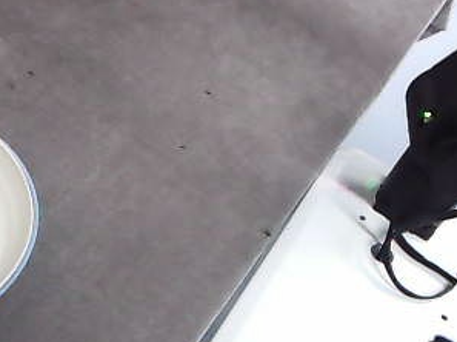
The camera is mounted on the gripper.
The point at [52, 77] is 0.0 centimetres above the table.
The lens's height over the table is 42.9 centimetres.
